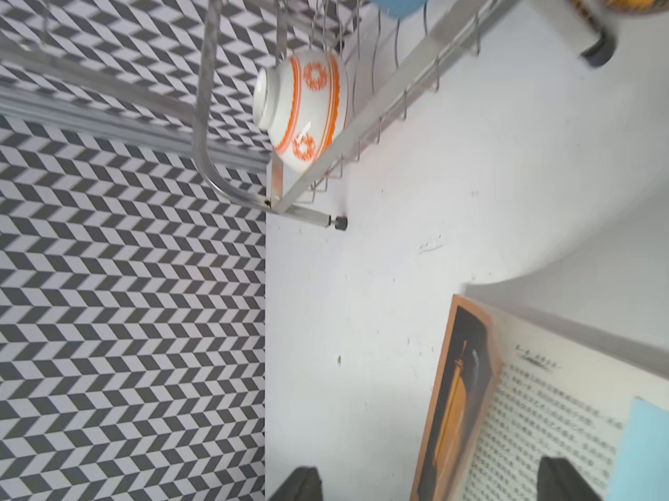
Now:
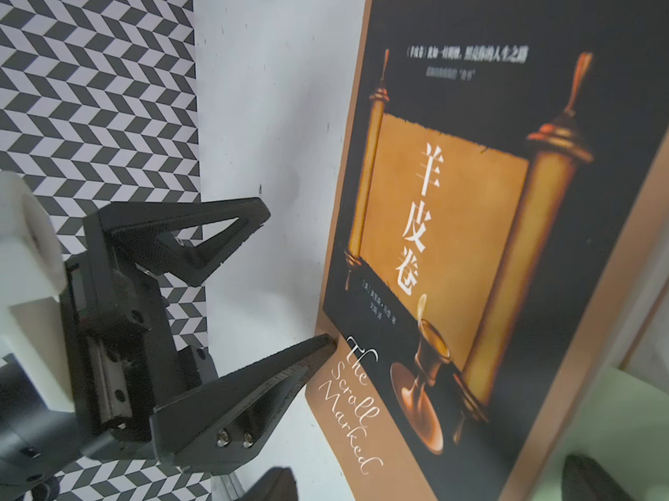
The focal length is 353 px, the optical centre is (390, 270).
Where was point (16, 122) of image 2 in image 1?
[132, 297]
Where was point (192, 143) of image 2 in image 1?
[255, 293]
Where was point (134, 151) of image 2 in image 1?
[212, 306]
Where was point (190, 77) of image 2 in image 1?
[256, 243]
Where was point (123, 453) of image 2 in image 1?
out of view
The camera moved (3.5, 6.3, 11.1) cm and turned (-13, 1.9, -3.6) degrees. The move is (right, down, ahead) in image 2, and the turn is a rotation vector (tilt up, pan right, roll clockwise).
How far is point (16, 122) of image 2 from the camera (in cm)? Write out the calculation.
Same point in image 1: (132, 297)
Lens distortion: small, but non-square pixels can throw off triangulation
Depth by eye: about 46.1 cm
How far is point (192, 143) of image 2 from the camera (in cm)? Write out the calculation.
Same point in image 1: (255, 293)
Lens distortion: small, but non-square pixels can throw off triangulation
Depth by eye: about 58.5 cm
